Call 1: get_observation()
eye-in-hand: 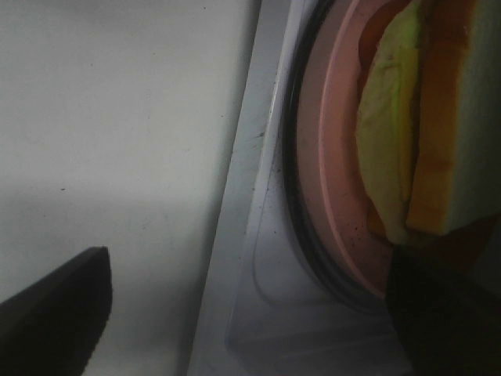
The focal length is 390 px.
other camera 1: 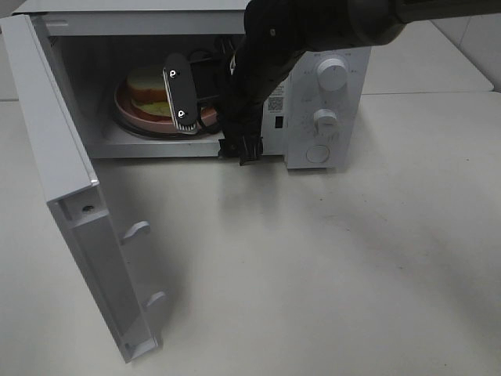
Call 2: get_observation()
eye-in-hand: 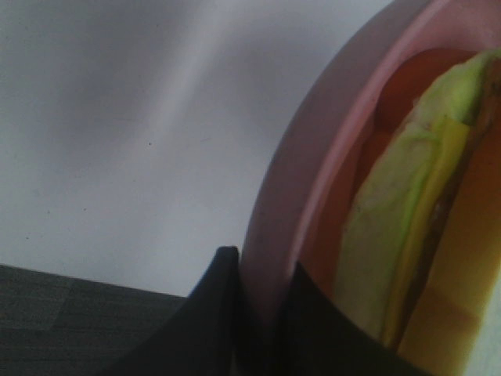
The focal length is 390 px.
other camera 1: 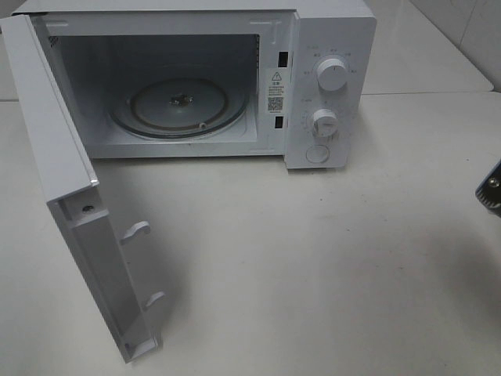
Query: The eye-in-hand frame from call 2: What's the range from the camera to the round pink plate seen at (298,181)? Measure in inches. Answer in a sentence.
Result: The round pink plate seen at (298,181) has a depth from the camera of 3.2 inches.
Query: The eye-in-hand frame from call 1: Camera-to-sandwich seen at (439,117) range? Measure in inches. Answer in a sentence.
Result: From the lens, the sandwich seen at (439,117) is about 7.7 inches away.
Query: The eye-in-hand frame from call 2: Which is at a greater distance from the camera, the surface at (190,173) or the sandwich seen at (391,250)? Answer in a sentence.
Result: Of the surface at (190,173) and the sandwich seen at (391,250), the one with the larger depth is the surface at (190,173).
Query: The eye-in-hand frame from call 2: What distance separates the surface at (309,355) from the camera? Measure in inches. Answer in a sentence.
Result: The range from the camera to the surface at (309,355) is 2.5 inches.
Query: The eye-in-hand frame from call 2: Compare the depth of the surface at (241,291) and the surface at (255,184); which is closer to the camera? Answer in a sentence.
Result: When the surface at (241,291) and the surface at (255,184) are compared by distance to the camera, the closer is the surface at (241,291).
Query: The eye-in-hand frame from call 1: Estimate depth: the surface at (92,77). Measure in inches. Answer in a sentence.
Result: Looking through the camera, the surface at (92,77) is about 7.7 inches away.
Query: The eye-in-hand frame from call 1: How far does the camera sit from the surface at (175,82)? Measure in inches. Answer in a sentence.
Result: The camera is separated from the surface at (175,82) by 8.7 inches.
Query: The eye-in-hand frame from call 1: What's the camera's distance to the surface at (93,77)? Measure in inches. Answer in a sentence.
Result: The surface at (93,77) lies at roughly 7.7 inches from the camera.
